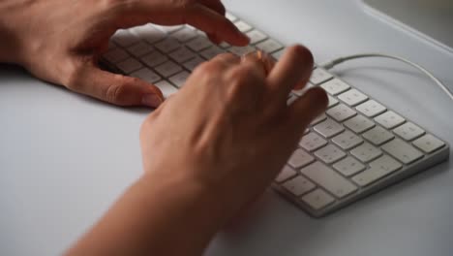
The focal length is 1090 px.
(1) Find the distance between the white keyboard and the camera. Report lengths in millimeters.
Solution: The white keyboard lies at roughly 764 millimetres from the camera.
(2) Can you tell how far the keyboard key at (x=328, y=179) is from the camera? Report lengths in millimeters.
Solution: In camera coordinates, the keyboard key at (x=328, y=179) has a depth of 736 millimetres.
(3) Please report the distance between the lens and the surface at (x=86, y=174). Report lengths in millimeters.
Solution: Relative to the camera, the surface at (x=86, y=174) sits at a depth of 757 millimetres.
(4) I need to know if the surface at (x=354, y=44) is closer than 1200 millimetres to the camera. Answer yes or no.
Solution: Yes
(5) camera to the surface at (x=340, y=66) distance pls
Report lengths in millimeters.
Solution: From where the picture was taken, the surface at (x=340, y=66) is about 876 millimetres away.
(6) Compute the depth of the surface at (x=337, y=68) in camera coordinates. Report lengths in millimeters.
Solution: In this image, the depth of the surface at (x=337, y=68) is roughly 874 millimetres.
